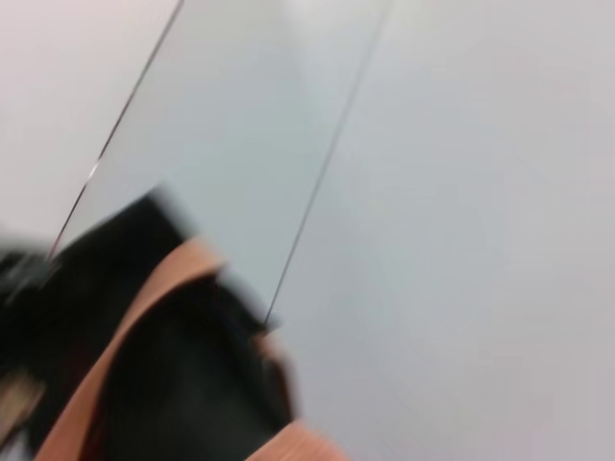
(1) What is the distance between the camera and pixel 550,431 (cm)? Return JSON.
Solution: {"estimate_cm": 58.7}
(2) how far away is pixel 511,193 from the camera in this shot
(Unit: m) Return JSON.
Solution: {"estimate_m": 0.688}
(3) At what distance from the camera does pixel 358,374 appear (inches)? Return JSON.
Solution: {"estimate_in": 26.5}
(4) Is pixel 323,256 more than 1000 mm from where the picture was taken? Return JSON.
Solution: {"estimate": false}
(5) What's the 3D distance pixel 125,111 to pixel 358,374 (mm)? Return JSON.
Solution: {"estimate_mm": 574}
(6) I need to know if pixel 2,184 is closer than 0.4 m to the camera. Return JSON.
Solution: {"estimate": false}
